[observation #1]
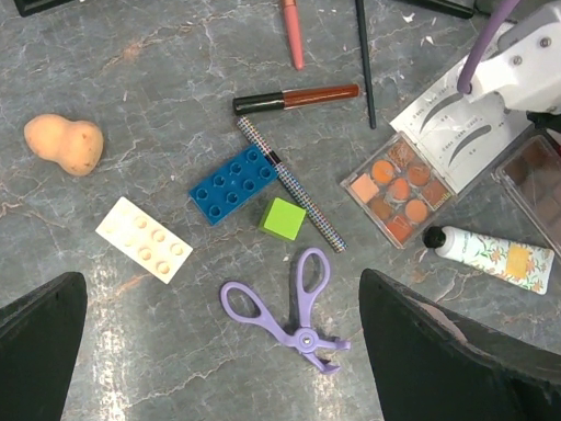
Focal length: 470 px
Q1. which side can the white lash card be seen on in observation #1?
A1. right

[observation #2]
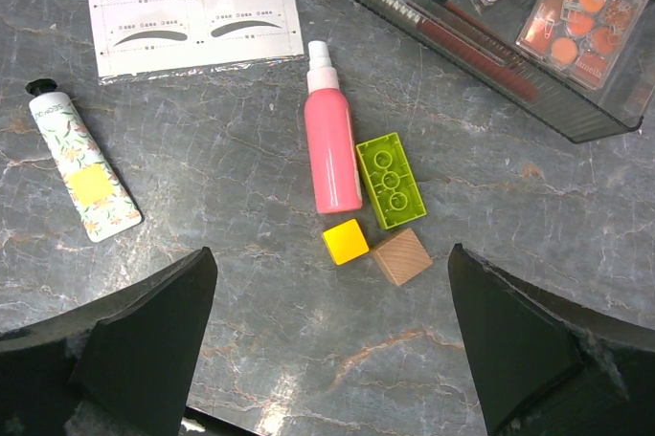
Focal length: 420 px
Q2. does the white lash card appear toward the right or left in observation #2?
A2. left

